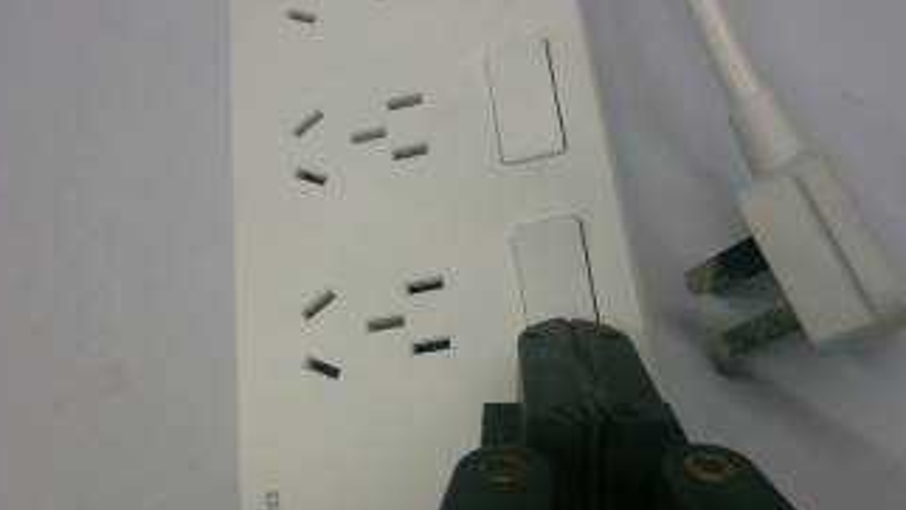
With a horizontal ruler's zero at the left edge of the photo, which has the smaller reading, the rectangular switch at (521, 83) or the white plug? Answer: The rectangular switch
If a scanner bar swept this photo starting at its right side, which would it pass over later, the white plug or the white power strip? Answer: The white power strip
